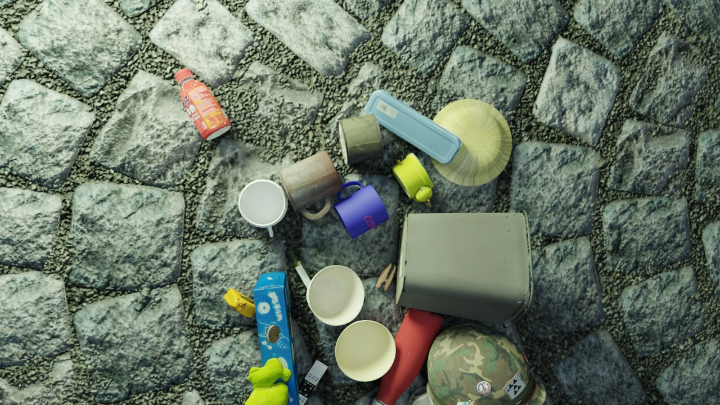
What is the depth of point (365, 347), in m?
0.995
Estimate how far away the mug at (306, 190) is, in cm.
100.9
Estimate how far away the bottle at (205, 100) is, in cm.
100.3
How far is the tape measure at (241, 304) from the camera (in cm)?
101.0
